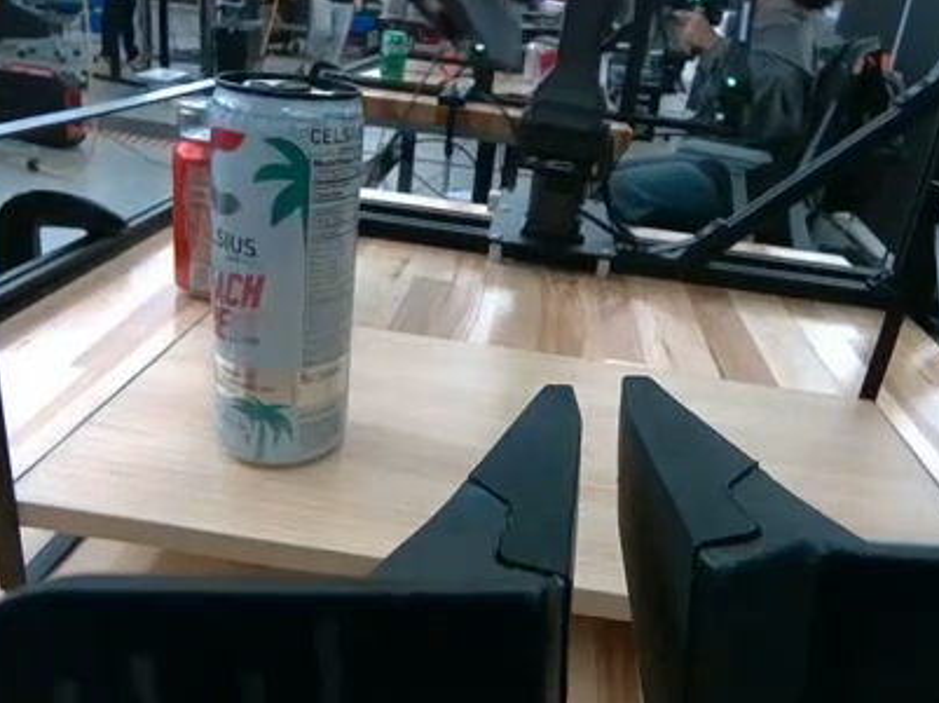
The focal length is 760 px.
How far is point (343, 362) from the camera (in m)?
0.331
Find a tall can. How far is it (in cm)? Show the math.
Location: (286, 120)
Edges: (214, 269), (354, 269)
Apparent span = 354 - 214 = 140 px
Physical span ≈ 5.5 cm
Distance = focal length · physical span / apparent span = 760 · 5.5 / 140 = 29.9 cm
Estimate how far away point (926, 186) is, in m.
0.706
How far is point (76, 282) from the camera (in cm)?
57.9
